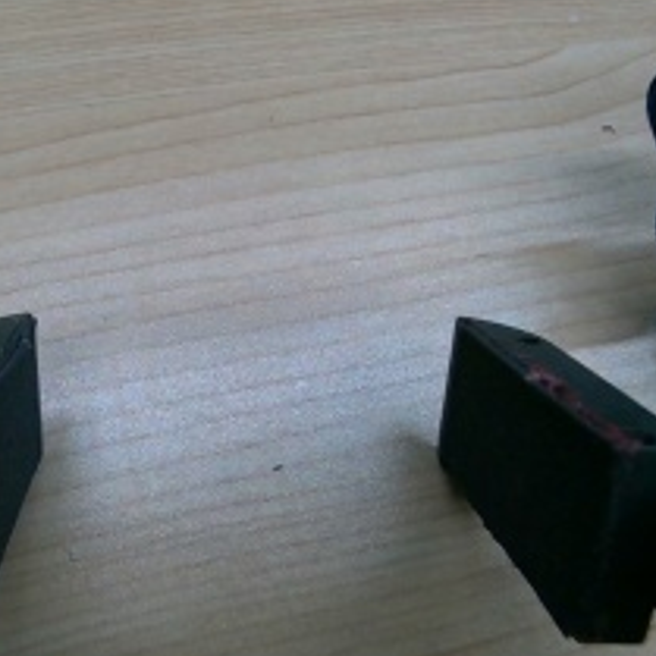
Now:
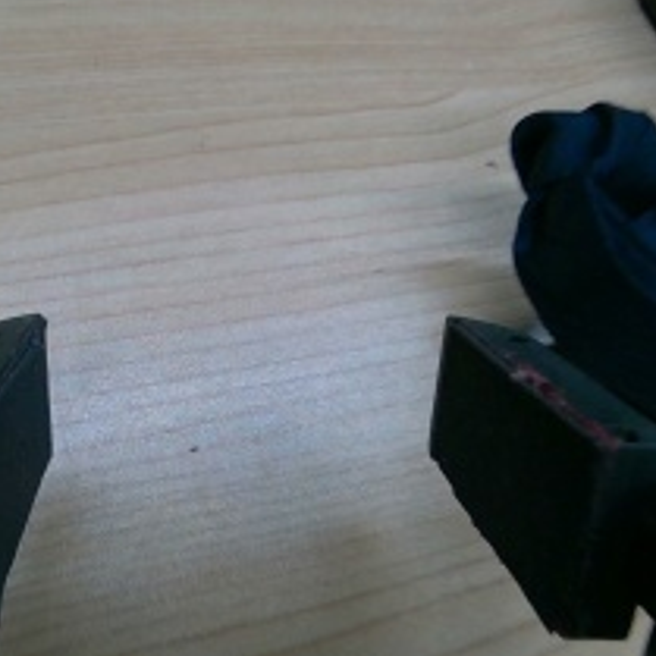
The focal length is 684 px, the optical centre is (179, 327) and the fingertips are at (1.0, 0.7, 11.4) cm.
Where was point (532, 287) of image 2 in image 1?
out of view
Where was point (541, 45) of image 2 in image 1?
out of view
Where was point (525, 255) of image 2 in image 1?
out of view
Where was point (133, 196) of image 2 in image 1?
[197, 178]
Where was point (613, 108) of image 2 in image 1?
out of view
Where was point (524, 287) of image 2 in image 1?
out of view
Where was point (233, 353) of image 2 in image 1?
[319, 354]
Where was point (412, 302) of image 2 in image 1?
[524, 291]
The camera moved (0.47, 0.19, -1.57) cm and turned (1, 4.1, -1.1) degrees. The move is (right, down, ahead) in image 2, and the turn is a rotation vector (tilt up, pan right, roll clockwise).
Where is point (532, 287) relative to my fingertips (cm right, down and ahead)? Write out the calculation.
Same point in image 1: out of view, so can't triangulate
Estimated depth ≈ 10.9 cm
Right of the camera = (x - centre x) * depth / focal length = (532 - 179) * 10.9 / 684 = 5.6 cm
Down from the camera = (y - centre y) * depth / focal length = (287 - 327) * 10.9 / 684 = -0.6 cm
From the fingertips = (right, down, depth) - fingertips = (5.6, -0.6, 10.9) - (1.0, 0.7, 11.4) = (4.6, -1.3, -0.5) cm
Is that point where the fingertips would close? maybe
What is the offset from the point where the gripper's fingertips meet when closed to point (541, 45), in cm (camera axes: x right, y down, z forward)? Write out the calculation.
Same point in image 1: out of view, so can't triangulate
Estimated depth ≈ 19.0 cm
Right of the camera ≈ 10.2 cm
Down from the camera ≈ -7.9 cm
From the fingertips = (right, down, depth) - fingertips = (10.2, -7.9, 19.0) - (1.0, 0.7, 11.4) = (9.2, -8.6, 7.6) cm
Is that point where the fingertips would close? no
